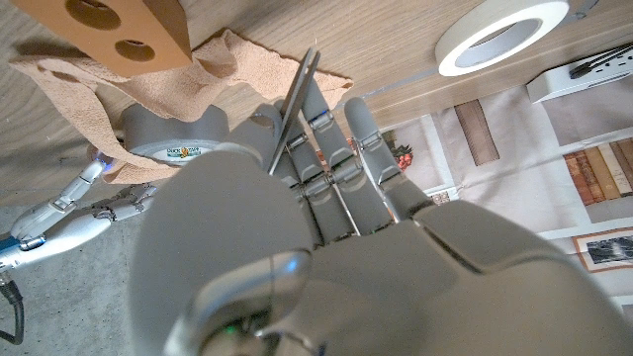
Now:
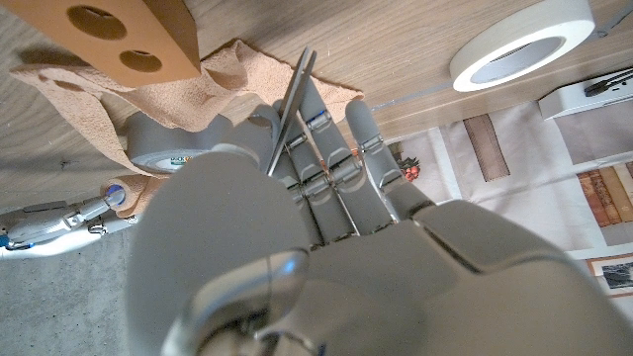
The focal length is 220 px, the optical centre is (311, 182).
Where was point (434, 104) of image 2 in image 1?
[424, 90]
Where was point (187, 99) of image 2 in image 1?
[180, 89]
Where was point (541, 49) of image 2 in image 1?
[520, 32]
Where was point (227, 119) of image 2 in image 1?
[221, 109]
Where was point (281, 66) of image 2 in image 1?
[270, 55]
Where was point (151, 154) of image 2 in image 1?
[148, 145]
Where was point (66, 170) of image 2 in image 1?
[65, 166]
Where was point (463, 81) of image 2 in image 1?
[448, 65]
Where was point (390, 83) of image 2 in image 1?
[378, 70]
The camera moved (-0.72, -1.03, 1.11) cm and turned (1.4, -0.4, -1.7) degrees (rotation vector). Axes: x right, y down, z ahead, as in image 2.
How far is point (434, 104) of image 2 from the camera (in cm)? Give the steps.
In image 1: (424, 90)
Lens distortion: small, but non-square pixels can throw off triangulation
Depth ≈ 40.4 cm
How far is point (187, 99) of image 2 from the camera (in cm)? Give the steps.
In image 1: (180, 89)
Lens distortion: small, but non-square pixels can throw off triangulation
Depth ≈ 21.3 cm
